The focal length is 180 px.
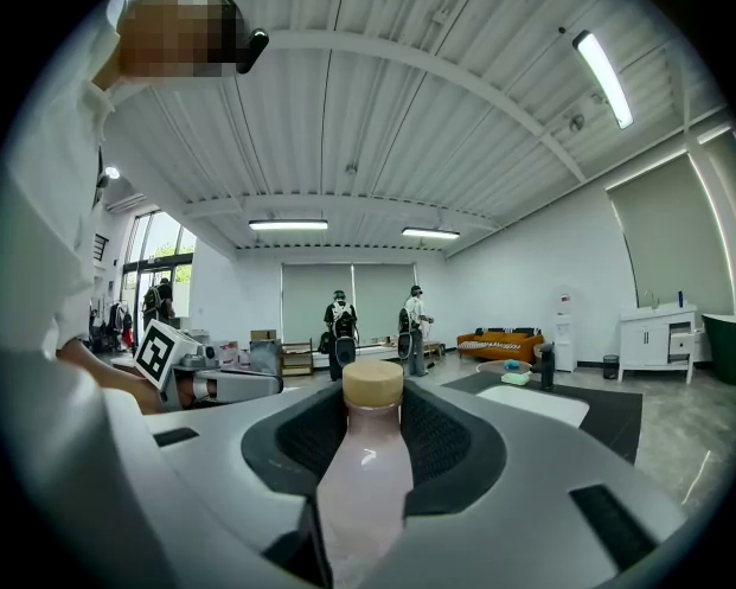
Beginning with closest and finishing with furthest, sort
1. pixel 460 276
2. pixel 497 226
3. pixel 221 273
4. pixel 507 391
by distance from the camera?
pixel 507 391
pixel 497 226
pixel 221 273
pixel 460 276

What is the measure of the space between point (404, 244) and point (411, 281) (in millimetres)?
1084

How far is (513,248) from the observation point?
3022 mm

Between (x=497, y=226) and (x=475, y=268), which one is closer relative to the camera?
(x=497, y=226)

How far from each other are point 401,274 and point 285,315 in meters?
3.253

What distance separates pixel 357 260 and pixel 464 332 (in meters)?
3.599

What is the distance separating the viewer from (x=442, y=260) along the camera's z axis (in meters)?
5.189

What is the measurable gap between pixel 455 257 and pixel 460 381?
4.743m

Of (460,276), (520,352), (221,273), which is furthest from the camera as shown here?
(460,276)

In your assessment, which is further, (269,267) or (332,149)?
(269,267)

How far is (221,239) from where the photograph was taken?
316.5 centimetres

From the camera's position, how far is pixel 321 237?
388.2 cm

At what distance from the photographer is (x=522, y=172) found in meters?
1.756

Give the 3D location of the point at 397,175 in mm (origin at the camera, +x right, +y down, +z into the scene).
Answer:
(386, -1580, 2105)

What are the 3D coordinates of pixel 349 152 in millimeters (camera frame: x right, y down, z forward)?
(-226, -1608, 1706)

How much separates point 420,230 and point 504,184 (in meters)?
1.583

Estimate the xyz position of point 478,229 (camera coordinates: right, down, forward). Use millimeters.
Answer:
(2585, -1535, 3658)

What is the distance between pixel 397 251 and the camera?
4.861 m

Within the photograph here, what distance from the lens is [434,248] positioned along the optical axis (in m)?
4.890

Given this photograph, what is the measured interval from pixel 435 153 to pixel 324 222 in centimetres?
180.5

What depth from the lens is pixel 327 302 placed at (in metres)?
4.427

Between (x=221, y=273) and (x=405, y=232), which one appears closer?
(x=405, y=232)

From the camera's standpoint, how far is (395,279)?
16.139 ft
